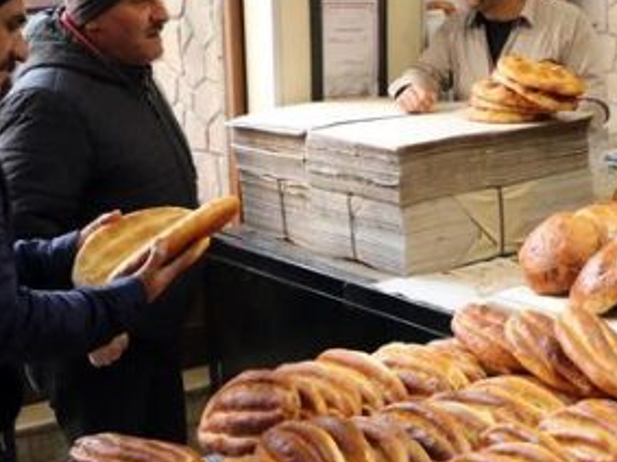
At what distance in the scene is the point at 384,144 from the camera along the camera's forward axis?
2.67 meters

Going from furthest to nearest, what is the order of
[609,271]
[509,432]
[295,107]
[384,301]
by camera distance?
[295,107] → [384,301] → [609,271] → [509,432]

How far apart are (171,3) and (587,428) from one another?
10.9 ft

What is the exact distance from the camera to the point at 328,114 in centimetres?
320

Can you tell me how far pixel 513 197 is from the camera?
2851 mm

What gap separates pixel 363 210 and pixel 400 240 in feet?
0.49

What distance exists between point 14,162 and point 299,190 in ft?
2.38

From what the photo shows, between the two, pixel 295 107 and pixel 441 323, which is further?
pixel 295 107

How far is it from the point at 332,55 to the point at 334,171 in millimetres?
806

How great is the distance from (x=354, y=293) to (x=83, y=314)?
88 cm

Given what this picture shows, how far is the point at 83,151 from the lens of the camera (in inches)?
113

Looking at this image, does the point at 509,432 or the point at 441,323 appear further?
the point at 441,323

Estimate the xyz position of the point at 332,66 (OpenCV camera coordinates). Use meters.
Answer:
(0.08, -0.51, 3.59)

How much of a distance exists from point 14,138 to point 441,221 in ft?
3.46

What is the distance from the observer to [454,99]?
3865mm

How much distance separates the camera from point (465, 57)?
12.8ft

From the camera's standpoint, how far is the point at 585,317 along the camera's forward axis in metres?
1.99

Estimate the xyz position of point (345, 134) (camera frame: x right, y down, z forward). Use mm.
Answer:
(95, -240, 2853)

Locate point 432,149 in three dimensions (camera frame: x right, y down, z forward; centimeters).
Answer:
(30, -19, 270)

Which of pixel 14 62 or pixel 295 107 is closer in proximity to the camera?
pixel 14 62

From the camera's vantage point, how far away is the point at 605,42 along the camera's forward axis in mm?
7325

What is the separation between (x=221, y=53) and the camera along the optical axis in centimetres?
437

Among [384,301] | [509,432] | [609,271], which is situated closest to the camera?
[509,432]
